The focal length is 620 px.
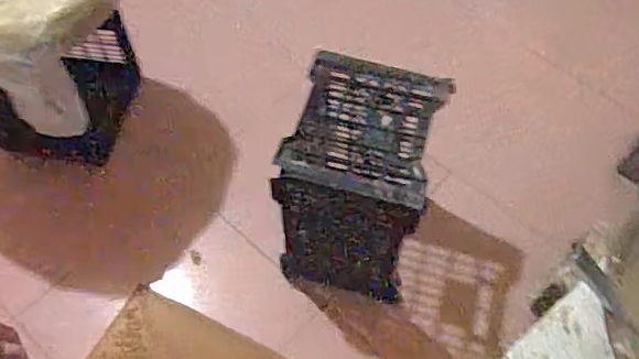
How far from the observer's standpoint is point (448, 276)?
137.0 centimetres

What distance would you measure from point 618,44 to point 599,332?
2.025 ft

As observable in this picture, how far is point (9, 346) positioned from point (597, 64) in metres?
1.103

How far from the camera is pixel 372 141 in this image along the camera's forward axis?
1.084 m

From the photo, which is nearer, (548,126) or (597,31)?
(597,31)

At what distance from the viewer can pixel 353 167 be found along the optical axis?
1.129 metres

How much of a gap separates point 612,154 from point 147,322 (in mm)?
1009

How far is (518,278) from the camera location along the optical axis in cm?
133.8

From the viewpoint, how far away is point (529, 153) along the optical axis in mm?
1331

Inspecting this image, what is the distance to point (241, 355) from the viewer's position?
1.299 meters

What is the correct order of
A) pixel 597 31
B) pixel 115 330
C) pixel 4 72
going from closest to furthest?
pixel 4 72
pixel 597 31
pixel 115 330

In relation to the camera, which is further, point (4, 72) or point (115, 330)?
point (115, 330)

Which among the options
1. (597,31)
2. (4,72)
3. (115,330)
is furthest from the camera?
(115,330)

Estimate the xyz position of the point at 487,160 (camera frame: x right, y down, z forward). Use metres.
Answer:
(0.373, -0.043, 1.387)

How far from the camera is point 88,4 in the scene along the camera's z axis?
112.2 centimetres

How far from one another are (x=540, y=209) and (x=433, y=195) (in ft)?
0.765

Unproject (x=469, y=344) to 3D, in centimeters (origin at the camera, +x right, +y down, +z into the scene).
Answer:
(30.6, 33.5, 127.0)

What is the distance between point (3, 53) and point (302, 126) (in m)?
0.507

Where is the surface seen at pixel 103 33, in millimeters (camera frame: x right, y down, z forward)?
(-423, -285, 1219)

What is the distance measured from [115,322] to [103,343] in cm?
4.7

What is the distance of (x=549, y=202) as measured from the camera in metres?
1.345

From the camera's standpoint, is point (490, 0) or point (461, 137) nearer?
point (490, 0)

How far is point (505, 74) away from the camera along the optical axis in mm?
1255
